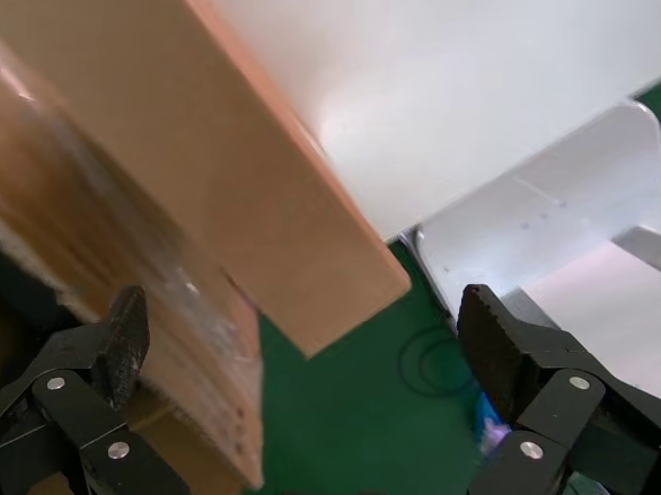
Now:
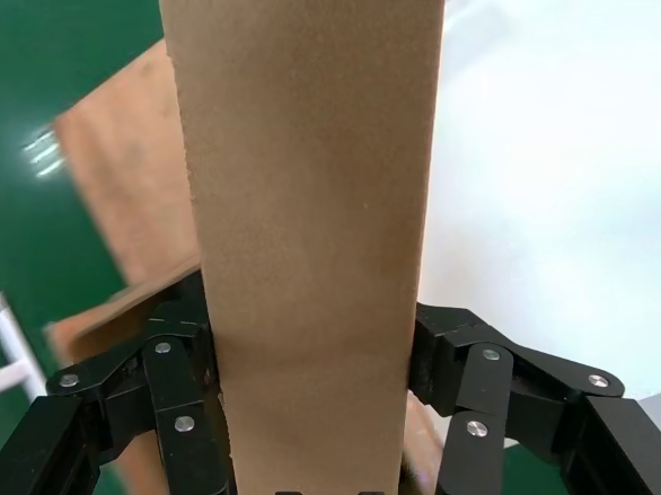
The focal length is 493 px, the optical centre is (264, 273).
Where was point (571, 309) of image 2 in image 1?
[388, 109]
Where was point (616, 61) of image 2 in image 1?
out of view
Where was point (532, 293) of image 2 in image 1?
[337, 93]
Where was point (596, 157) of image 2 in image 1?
out of view
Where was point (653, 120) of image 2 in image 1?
out of view
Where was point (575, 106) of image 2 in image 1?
out of view
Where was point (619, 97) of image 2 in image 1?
out of view
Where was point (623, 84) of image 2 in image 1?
out of view
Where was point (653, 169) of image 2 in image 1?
out of view
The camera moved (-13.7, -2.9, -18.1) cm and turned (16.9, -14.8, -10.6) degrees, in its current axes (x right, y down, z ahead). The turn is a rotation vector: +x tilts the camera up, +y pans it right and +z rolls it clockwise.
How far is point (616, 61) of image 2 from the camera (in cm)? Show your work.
In image 1: out of view, so can't triangulate
Depth ≈ 50.5 cm
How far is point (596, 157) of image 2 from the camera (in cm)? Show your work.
In image 1: out of view, so can't triangulate
Depth ≈ 52.8 cm
